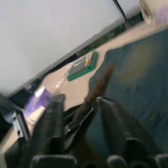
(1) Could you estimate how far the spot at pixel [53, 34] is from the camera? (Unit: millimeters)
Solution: 831 mm
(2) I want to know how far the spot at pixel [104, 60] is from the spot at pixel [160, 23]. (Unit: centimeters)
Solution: 18.9 cm
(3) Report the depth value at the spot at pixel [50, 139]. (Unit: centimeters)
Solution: 6.2 cm
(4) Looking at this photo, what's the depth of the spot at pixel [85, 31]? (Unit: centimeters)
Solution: 77.6 cm
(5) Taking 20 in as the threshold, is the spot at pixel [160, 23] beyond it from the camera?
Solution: no
